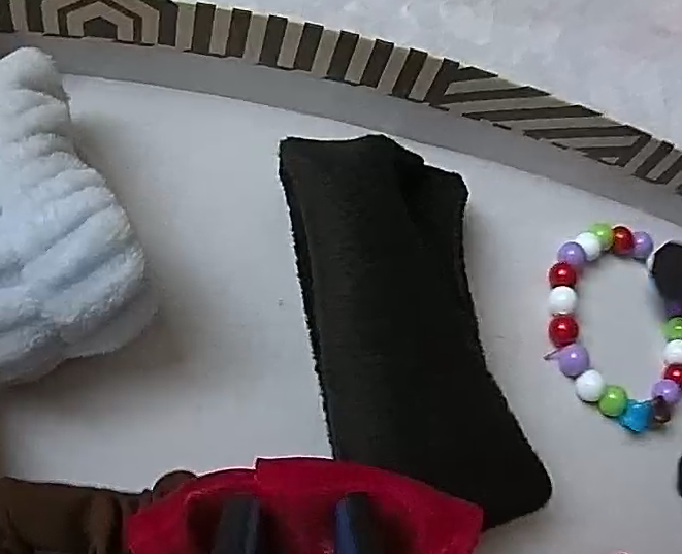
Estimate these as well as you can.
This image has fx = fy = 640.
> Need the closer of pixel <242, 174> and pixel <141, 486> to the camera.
pixel <141, 486>
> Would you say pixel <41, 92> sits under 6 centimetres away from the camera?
No.
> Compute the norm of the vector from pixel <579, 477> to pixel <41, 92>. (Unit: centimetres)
18.0
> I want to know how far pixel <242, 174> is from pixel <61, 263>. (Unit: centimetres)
7.3
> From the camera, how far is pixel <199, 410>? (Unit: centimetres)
15.0
